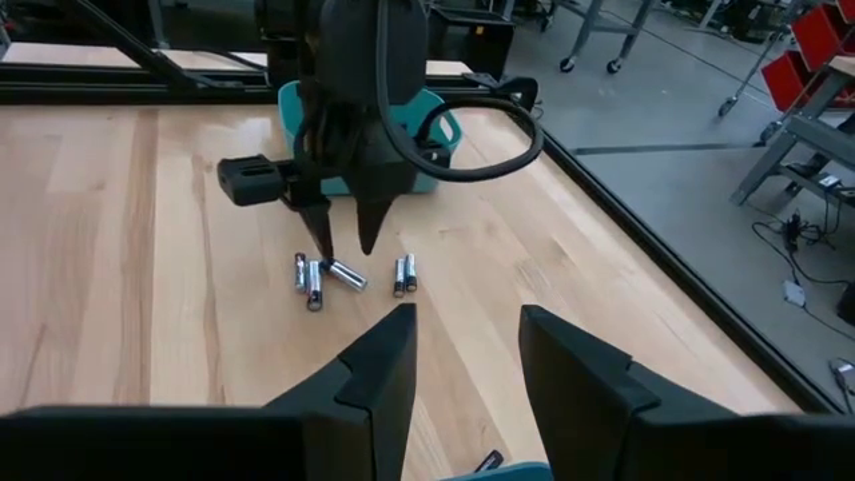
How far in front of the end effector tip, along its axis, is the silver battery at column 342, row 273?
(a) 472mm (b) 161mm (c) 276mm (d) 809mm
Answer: (c) 276mm
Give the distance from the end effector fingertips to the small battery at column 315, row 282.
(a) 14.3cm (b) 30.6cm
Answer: (b) 30.6cm
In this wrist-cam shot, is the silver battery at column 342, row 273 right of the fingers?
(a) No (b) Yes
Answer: (a) No
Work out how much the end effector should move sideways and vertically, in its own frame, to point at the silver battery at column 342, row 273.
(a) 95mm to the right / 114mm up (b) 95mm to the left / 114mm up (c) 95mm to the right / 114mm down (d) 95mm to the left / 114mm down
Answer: (d) 95mm to the left / 114mm down
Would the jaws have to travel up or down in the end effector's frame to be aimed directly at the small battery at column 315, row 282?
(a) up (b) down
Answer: (b) down
